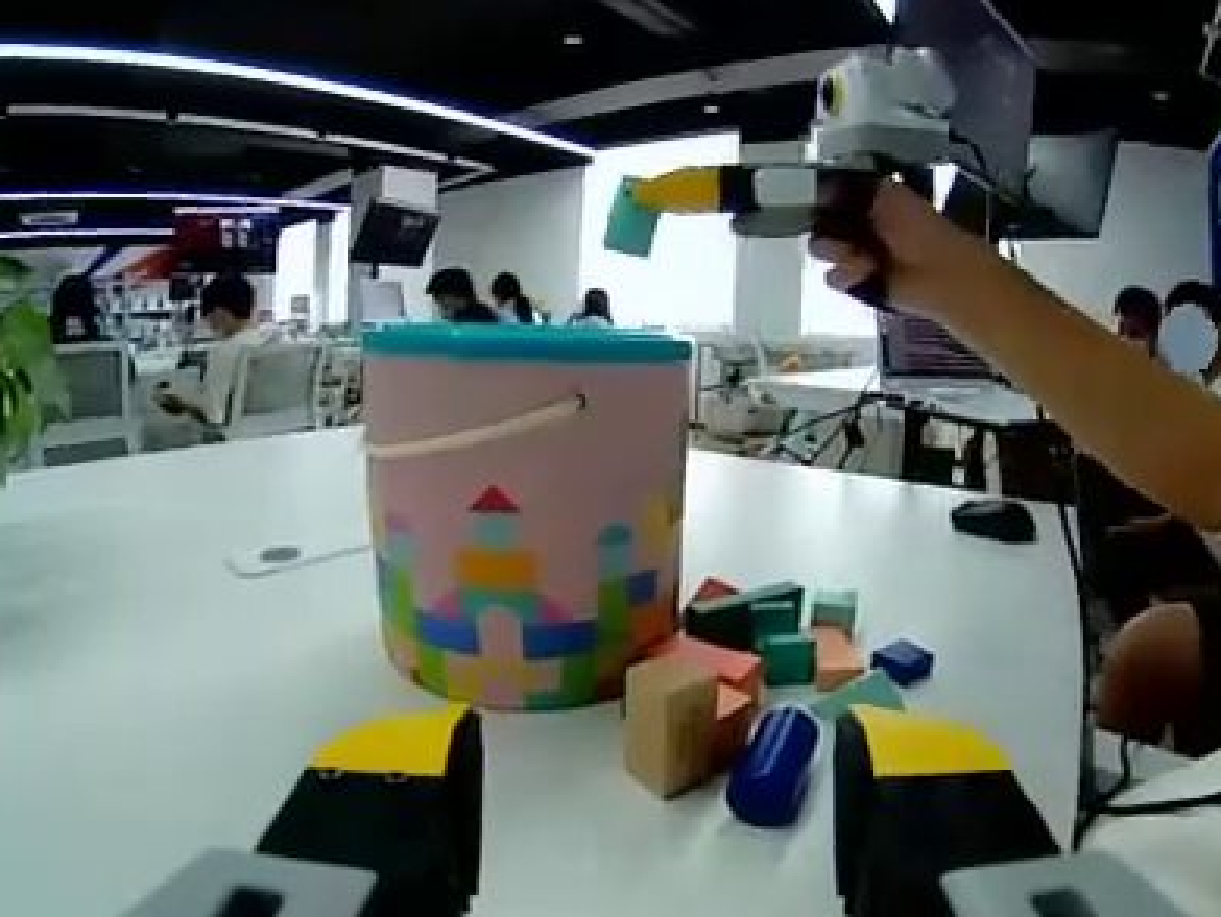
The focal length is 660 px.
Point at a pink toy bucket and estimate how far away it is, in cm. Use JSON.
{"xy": [518, 546], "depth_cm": 31.8}
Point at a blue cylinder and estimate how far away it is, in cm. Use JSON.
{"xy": [774, 765], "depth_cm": 25.1}
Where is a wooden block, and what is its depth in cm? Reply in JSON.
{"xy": [668, 721], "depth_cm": 25.9}
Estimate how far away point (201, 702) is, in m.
0.287
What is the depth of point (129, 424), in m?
2.056
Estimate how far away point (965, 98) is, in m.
0.923
